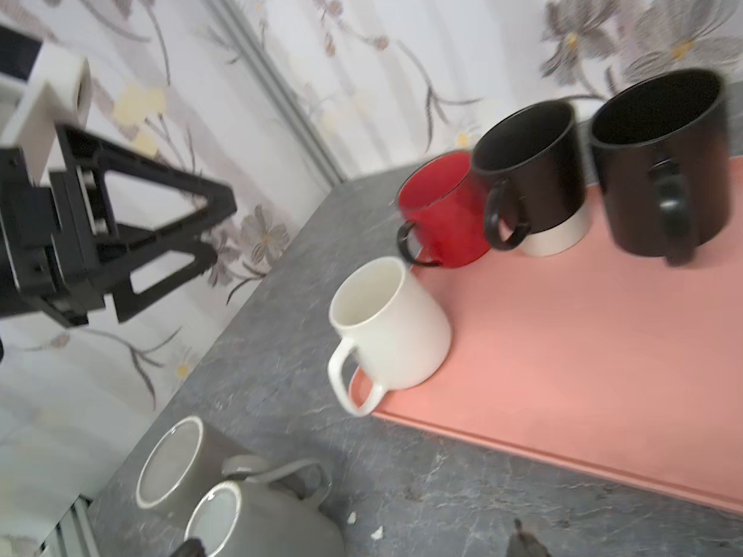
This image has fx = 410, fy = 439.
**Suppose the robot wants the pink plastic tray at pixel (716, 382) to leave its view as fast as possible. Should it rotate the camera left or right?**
Left

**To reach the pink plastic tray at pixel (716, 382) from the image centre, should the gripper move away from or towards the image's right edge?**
Towards

